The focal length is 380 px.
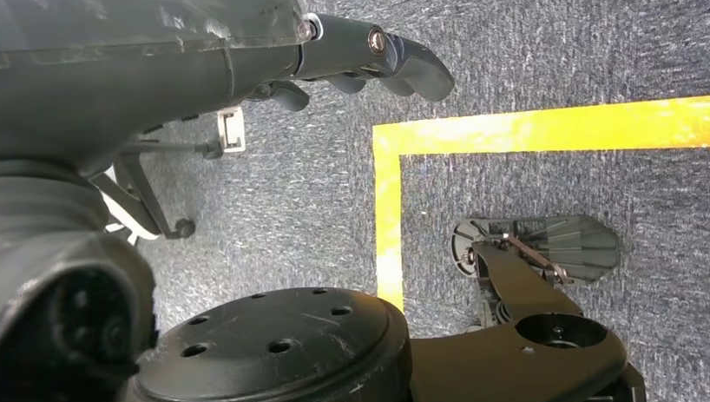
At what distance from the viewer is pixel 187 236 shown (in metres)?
1.08

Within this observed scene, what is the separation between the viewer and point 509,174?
1.660 feet

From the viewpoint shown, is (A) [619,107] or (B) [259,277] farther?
(B) [259,277]

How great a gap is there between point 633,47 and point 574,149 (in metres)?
0.12

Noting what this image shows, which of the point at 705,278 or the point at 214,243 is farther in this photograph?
the point at 214,243

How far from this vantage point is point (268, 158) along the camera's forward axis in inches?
32.63

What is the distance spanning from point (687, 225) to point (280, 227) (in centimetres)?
68.3

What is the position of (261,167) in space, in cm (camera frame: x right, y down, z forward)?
(-21.1, -7.7, 84.6)

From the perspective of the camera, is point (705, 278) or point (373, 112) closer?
point (705, 278)

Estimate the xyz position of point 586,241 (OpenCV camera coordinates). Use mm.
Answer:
(280, 50, 450)

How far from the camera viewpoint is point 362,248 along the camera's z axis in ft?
2.30

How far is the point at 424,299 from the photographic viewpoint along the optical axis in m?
0.62

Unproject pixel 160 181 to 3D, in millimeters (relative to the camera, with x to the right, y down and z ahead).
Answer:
(-593, -58, 1135)

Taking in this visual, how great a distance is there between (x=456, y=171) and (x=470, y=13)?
8.65 inches

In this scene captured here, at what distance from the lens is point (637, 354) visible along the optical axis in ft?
1.45

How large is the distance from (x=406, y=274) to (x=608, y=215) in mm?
312

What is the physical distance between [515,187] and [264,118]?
546 mm

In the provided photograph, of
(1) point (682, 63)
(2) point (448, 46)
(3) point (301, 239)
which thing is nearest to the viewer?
(1) point (682, 63)

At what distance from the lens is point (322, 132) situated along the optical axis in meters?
0.72

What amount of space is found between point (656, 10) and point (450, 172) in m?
0.29

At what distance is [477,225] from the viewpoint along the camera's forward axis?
21.06 inches

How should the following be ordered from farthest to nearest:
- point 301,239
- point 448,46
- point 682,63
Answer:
point 301,239 > point 448,46 > point 682,63

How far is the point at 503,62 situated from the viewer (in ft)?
1.61
